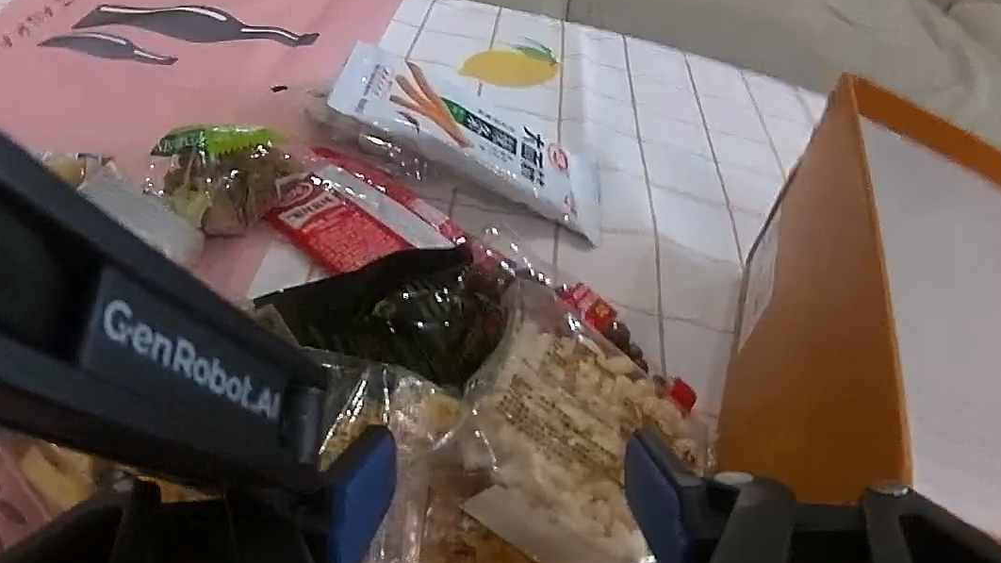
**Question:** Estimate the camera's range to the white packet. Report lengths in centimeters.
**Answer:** 30.1

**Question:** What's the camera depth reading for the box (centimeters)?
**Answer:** 30.3

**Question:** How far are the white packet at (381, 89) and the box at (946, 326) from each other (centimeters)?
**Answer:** 29.2

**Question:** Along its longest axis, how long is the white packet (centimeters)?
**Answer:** 13.8

